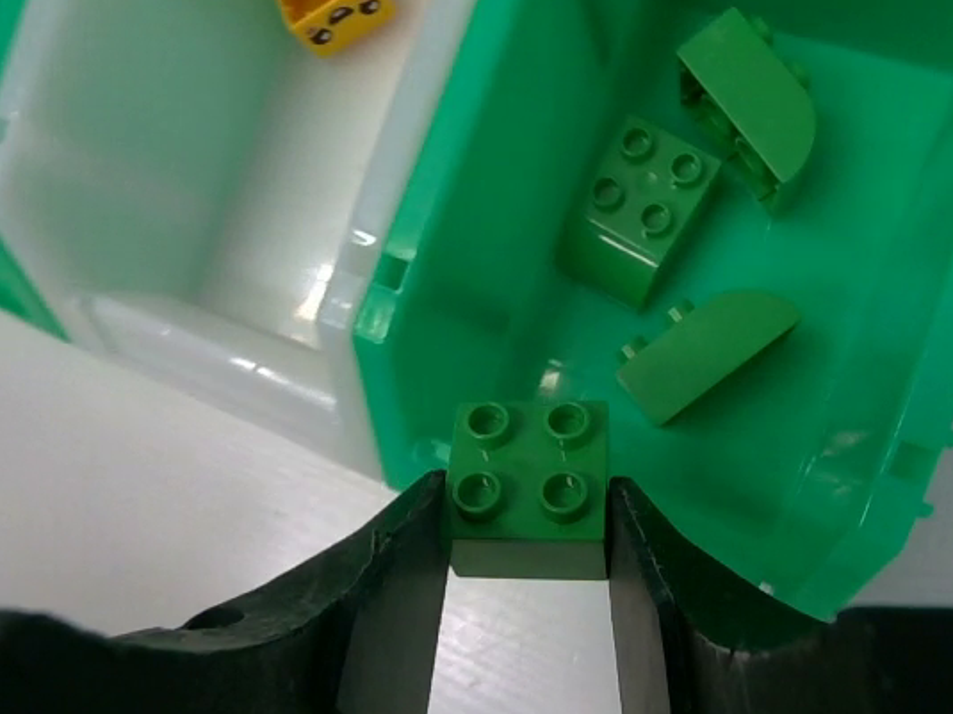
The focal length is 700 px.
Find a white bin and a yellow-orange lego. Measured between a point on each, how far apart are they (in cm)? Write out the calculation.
White bin: at (182, 177), depth ≈ 23.0 cm
Yellow-orange lego: at (333, 8), depth ≈ 22.3 cm
Gap across the image ≈ 7.4 cm
Depth gap = 23.0 - 22.3 = 0.7 cm
Straight-line distance = √(gap across the image² + depth gap²) = √(7.4² + 0.7²) = 7.4 cm
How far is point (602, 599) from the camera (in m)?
0.219
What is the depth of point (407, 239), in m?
0.153
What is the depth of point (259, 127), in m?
0.249
